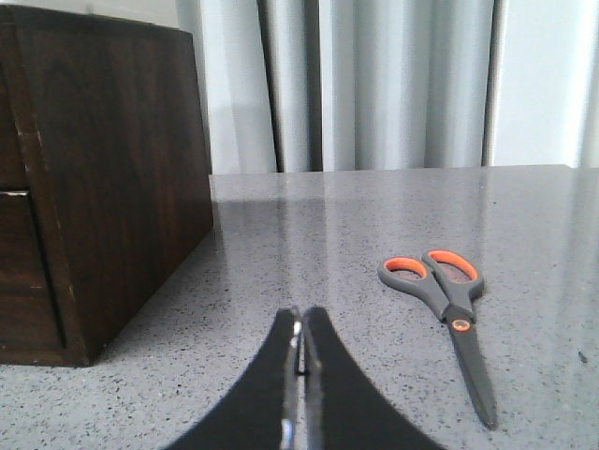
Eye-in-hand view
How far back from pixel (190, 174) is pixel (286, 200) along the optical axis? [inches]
~6.4 inches
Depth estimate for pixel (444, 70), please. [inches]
~28.1 inches
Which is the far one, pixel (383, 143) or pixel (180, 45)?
pixel (383, 143)
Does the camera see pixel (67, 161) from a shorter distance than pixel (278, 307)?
yep
